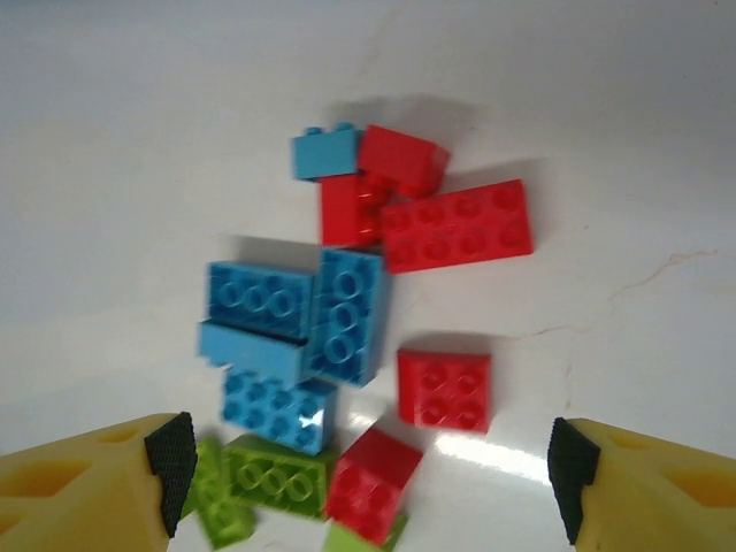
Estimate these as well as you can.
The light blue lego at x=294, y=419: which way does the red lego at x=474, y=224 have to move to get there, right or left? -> left
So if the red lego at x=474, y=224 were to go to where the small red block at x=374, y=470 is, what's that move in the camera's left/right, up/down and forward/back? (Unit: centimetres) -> left by 4.2; down by 11.0; forward by 1.3
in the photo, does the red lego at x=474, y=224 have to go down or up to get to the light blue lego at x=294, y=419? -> down
